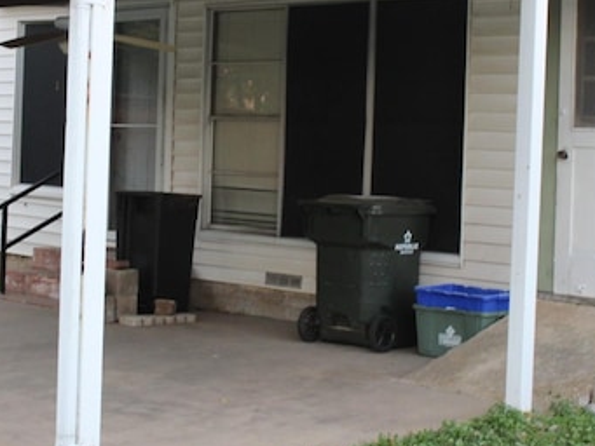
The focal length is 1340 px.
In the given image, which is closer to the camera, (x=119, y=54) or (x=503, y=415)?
(x=503, y=415)

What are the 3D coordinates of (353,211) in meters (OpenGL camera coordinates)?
(0.37, 0.08, -8.83)

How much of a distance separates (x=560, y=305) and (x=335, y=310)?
151cm

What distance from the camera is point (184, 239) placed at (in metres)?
10.4

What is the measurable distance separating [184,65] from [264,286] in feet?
6.50

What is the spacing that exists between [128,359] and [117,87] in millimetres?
3800

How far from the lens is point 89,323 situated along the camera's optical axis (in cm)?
533

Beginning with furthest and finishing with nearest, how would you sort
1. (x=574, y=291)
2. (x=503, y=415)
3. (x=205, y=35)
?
(x=205, y=35) → (x=574, y=291) → (x=503, y=415)

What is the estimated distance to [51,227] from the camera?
1196 centimetres

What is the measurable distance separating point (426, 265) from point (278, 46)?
218cm

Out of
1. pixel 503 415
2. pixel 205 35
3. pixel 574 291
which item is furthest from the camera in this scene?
pixel 205 35

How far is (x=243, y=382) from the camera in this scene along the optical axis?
25.8 feet

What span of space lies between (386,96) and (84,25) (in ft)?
15.2

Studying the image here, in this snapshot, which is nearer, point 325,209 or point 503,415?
point 503,415

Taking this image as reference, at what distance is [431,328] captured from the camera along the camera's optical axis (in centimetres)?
872

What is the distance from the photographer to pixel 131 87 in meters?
11.5

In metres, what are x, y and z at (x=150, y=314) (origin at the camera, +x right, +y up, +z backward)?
(-1.12, -0.70, -10.15)

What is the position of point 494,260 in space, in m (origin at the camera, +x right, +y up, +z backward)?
(1.31, -0.25, -8.99)

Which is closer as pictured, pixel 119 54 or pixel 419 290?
pixel 419 290

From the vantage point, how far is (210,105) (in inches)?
422

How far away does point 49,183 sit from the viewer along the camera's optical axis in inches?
475

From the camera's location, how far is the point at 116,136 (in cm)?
1168

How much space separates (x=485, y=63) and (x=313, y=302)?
222 centimetres
